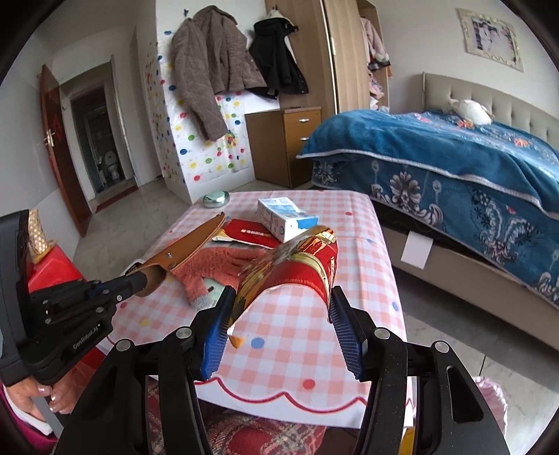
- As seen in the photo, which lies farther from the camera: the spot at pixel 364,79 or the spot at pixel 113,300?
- The spot at pixel 364,79.
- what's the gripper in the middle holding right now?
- a shiny red and gold packet
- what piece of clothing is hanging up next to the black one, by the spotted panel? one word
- jacket
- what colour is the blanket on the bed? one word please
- blue
